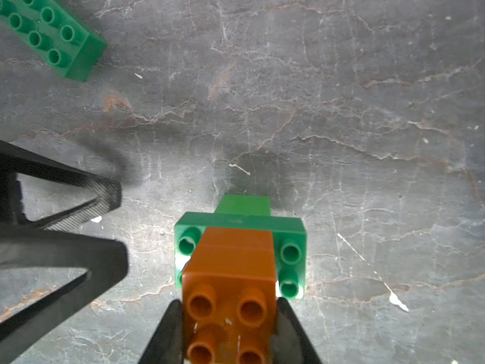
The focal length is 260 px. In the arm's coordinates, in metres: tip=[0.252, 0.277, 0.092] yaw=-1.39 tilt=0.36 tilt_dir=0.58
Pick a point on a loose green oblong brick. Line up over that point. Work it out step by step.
Loose green oblong brick: at (46, 24)
Spot straight below the gripper: (229, 311)
Error right in the image ≈ -0.124 m
Error up in the image ≈ 0.119 m
Image right, in the arm's axes = (cos(yaw), sin(yaw)) = (cos(-1.39), sin(-1.39)) = (0.180, -0.984)
Image up, in the arm's axes = (-sin(yaw), cos(yaw)) = (0.984, 0.180)
Move = error right * image right + error up * image up = -0.124 * (0.180, -0.984) + 0.119 * (0.984, 0.180) = (0.095, 0.143) m
Goal = tip + move = (0.252, 0.277) + (0.095, 0.143) = (0.347, 0.420) m
Distance to move = sqrt(0.095^2 + 0.143^2) = 0.172 m
Lined up to begin with (within 0.02 m)? 0.172 >= 0.02, so no
